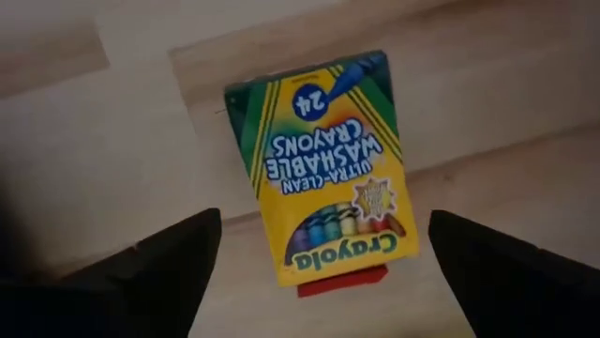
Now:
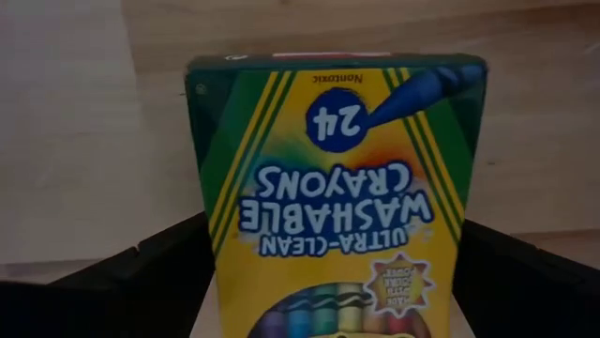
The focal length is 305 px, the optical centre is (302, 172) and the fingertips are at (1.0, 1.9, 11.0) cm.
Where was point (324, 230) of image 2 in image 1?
[319, 170]
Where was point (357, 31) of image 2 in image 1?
[309, 53]
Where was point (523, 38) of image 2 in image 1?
[413, 33]
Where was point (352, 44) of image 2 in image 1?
[310, 59]
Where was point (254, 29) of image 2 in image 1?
[251, 64]
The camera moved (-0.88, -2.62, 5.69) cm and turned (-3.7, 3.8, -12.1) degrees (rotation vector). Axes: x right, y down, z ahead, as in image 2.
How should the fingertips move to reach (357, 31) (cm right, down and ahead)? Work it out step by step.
Same point in image 1: (309, 53)
Lens distortion: small
Corrected for the turn = (309, 53) rotated by (3.7, -3.8, 12.1) degrees = (316, 32)
Parallax in x = 316 - 357 = -41 px
Pixels from centre = 316 - 302 = 14 px
Depth = (focal length × move right - pixels from centre × move ahead) / parallax = (305 × (-0.88) - 14 × 5.69) / (-41) = (-268.4 - 79.66) / (-41) = -348.06 / (-41) = 8.5 cm
Right of the camera = (x - centre x) × depth / focal length = (357 - 302) × 8.5 / 305 = 1.5 cm
Down from the camera = (y - centre y) × depth / focal length = (31 - 172) × 8.5 / 305 = -3.9 cm
Offset = (right, down, depth) - fingertips = (1.5, -3.9, 8.5) - (1.0, 1.9, 11.0) = (0.5, -5.8, -2.5) cm
Between the fingers? no
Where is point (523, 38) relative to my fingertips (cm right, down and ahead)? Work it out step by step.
Same point in image 1: (413, 33)
Lens distortion: small
Corrected for the turn = (413, 33) rotated by (3.7, -3.8, 12.1) degrees = (422, 37)
Parallax in x = 422 - 523 = -101 px
Pixels from centre = 422 - 302 = 120 px
Depth = (focal length × move right - pixels from centre × move ahead) / parallax = (305 × (-0.88) - 120 × 5.69) / (-101) = (-268.4 - 682.8) / (-101) = -951.2 / (-101) = 9.4 cm
Right of the camera ≈ 7.0 cm
Down from the camera ≈ -4.2 cm
Offset = (right, down, depth) - fingertips = (7.0, -4.2, 9.4) - (1.0, 1.9, 11.0) = (6.0, -6.1, -1.6) cm
Between the fingers? no
